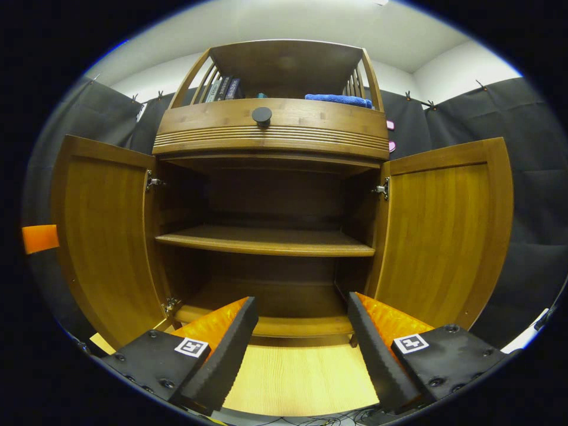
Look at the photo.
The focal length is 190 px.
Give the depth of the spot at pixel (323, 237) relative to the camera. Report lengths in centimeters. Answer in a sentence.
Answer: In this image, the depth of the spot at pixel (323, 237) is roughly 56.5 cm.
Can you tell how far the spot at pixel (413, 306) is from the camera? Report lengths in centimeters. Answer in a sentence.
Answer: Looking through the camera, the spot at pixel (413, 306) is about 24.6 cm away.
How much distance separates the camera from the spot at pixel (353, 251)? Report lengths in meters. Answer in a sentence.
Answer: From the viewpoint of this photo, the spot at pixel (353, 251) is 0.418 m away.
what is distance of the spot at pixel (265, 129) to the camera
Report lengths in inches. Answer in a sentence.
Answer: The depth of the spot at pixel (265, 129) is 15.4 in.
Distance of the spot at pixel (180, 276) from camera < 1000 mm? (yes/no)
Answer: yes
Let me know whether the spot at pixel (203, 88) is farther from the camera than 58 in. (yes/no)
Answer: no
